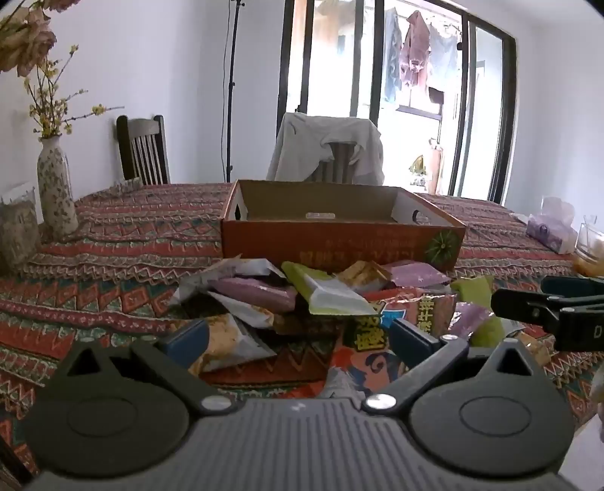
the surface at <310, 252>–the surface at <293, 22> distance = 2.19 m
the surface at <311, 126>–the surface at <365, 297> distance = 1.19 m
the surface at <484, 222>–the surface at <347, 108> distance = 1.76 m
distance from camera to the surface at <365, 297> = 0.23 m
